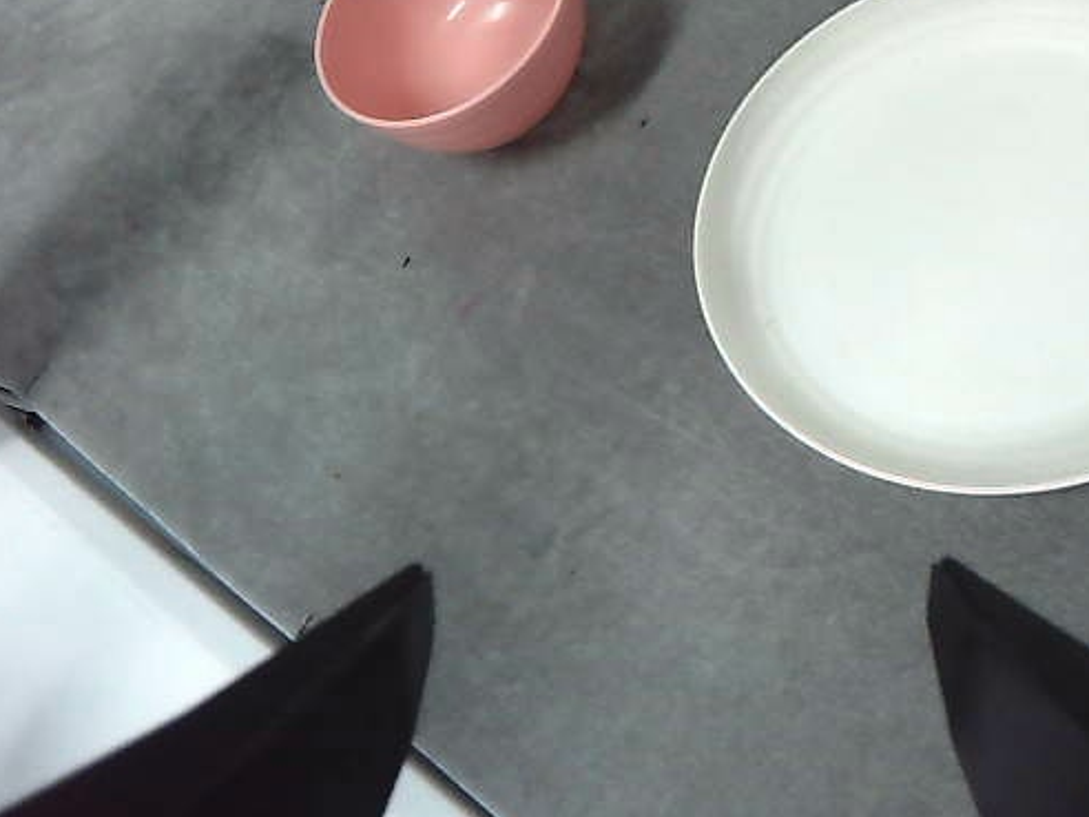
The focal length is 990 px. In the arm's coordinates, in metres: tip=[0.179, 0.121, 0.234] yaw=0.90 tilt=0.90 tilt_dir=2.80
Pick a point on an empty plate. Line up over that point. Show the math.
Empty plate: at (1014, 220)
Going straight down, the gripper lands at: (940, 754)
Gap right in the picture ≈ 0.046 m
Gap up in the picture ≈ 0.173 m
Picture right, in the arm's axes = (cos(yaw), sin(yaw)) = (cos(0.90), sin(0.90)) = (0.622, 0.783)
Picture up, in the arm's axes = (-sin(yaw), cos(yaw)) = (-0.783, 0.622)
Move = gap right × picture right + gap up × picture up = 0.046 × (0.622, 0.783) + 0.173 × (-0.783, 0.622) = (-0.107, 0.144) m
New position = tip + move = (0.179, 0.121) + (-0.107, 0.144) = (0.072, 0.265) m
Distance to move = √((-0.107)² + 0.144²) = 0.179 m
Lined up already (within 0.02 m)? 0.179 ≥ 0.02, so no
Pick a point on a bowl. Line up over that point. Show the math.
Bowl: at (450, 21)
Going straight down, the gripper lands at: (940, 754)
Gap right in the picture ≈ -0.186 m
Gap up in the picture ≈ 0.322 m
Picture right, in the arm's axes = (cos(yaw), sin(yaw)) = (cos(0.90), sin(0.90)) = (0.622, 0.783)
Picture up, in the arm's axes = (-sin(yaw), cos(yaw)) = (-0.783, 0.622)
Move = gap right × picture right + gap up × picture up = -0.186 × (0.622, 0.783) + 0.322 × (-0.783, 0.622) = (-0.368, 0.055) m
New position = tip + move = (0.179, 0.121) + (-0.368, 0.055) = (-0.189, 0.176) m
Distance to move = √((-0.368)² + 0.055²) = 0.372 m
Lined up already (within 0.02 m)? 0.372 ≥ 0.02, so no
